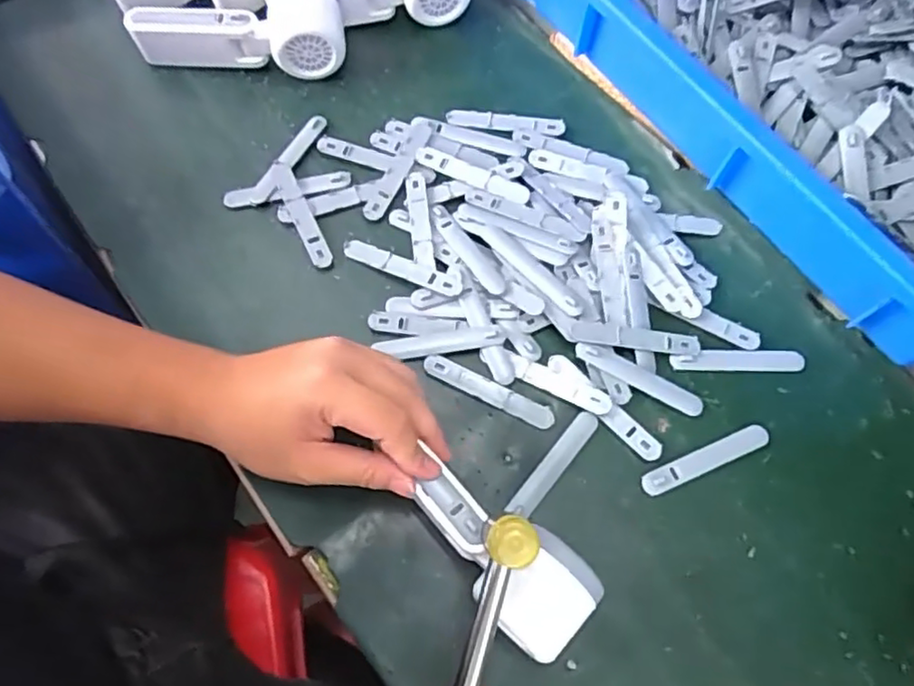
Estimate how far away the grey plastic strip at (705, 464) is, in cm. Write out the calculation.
Edges: (643, 489), (767, 431)
Real span ≈ 9.2 cm
Apparent span = sqrt((767 - 643)^2 + (489 - 431)^2) = 137 px
Focal length ≈ 650 px
Depth = focal length * real span / apparent span = 650 * 9.2 / 137 = 43.6 cm
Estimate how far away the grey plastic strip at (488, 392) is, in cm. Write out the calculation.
Edges: (424, 361), (554, 423)
Real span ≈ 9.9 cm
Apparent span = sqrt((554 - 424)^2 + (423 - 361)^2) = 144 px
Depth = focal length * real span / apparent span = 650 * 9.9 / 144 = 44.7 cm
